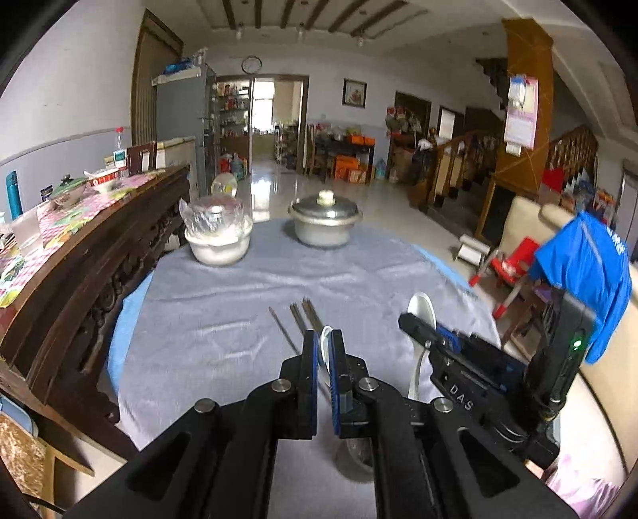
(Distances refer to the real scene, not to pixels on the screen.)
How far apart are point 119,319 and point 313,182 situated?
3.852 metres

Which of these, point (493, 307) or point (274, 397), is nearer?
point (274, 397)

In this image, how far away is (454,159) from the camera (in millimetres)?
2779

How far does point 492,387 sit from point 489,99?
245.36 inches

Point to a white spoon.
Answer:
(326,343)

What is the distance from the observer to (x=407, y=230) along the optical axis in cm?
246.7

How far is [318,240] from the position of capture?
2.205ft

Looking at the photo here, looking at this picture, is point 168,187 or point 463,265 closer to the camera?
point 168,187

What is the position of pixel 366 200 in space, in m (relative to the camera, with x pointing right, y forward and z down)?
(0.658, 3.226, -1.015)

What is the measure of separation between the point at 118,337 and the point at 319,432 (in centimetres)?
39.9

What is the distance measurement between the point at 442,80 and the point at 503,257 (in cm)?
497.5

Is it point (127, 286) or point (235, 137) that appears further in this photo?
point (235, 137)

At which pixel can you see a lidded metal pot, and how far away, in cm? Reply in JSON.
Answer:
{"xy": [325, 224], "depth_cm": 62.2}

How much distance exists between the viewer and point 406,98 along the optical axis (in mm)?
3955

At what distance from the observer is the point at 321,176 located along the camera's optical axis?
4.245m

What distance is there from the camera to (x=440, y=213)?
2.856 m

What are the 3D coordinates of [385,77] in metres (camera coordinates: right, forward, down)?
(1.365, 3.641, -3.978)

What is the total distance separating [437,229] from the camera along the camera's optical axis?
258.6 cm

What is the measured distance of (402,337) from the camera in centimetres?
42.8

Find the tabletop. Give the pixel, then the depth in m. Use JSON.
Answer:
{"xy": [223, 311], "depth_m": 0.450}
